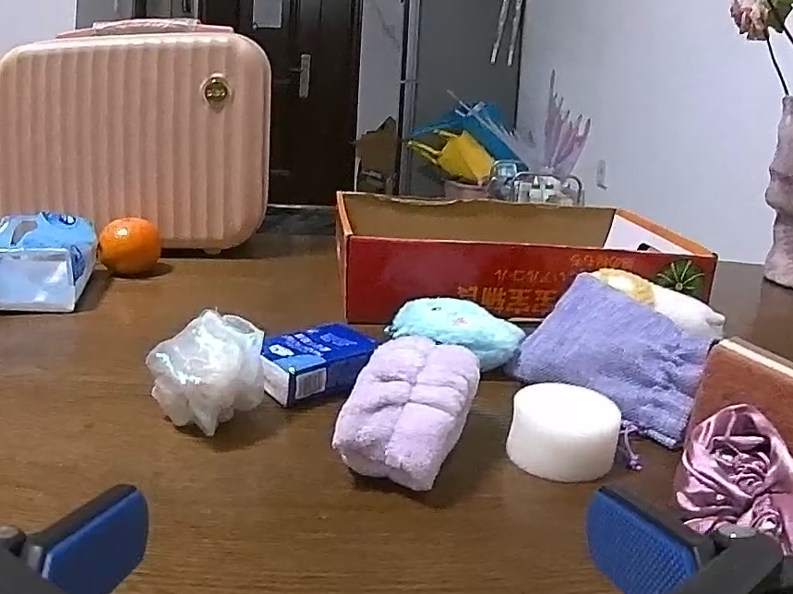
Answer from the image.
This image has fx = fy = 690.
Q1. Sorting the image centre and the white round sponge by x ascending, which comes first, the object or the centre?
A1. the centre

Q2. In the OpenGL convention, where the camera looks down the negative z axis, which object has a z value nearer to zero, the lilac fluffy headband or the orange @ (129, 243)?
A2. the lilac fluffy headband

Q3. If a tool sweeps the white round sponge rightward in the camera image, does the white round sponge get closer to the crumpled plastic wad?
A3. no

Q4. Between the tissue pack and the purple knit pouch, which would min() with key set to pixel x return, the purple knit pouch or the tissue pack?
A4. the tissue pack

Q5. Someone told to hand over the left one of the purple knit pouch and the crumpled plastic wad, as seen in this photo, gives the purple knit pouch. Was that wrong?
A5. yes

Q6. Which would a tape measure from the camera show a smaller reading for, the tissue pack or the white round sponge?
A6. the white round sponge

